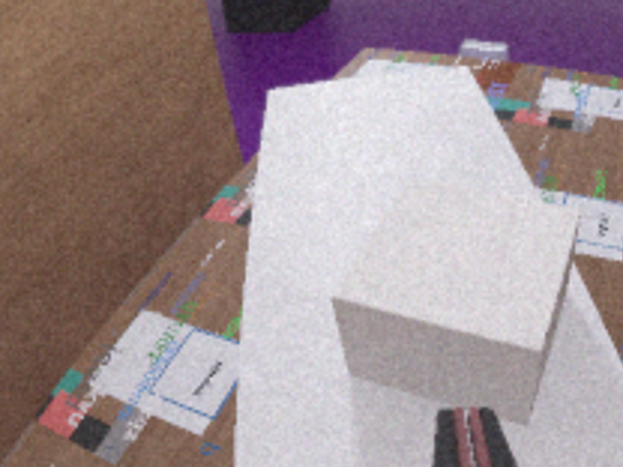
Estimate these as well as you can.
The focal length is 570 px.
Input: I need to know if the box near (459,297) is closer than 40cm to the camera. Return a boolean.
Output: true
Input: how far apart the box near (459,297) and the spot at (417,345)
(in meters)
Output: around 0.033m
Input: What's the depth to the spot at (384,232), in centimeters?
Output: around 32.6cm
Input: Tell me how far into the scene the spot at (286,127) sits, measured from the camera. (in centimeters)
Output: around 58.7cm
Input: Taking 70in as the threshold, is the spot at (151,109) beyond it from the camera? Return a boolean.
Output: false
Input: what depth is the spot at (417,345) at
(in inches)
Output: around 11.2in
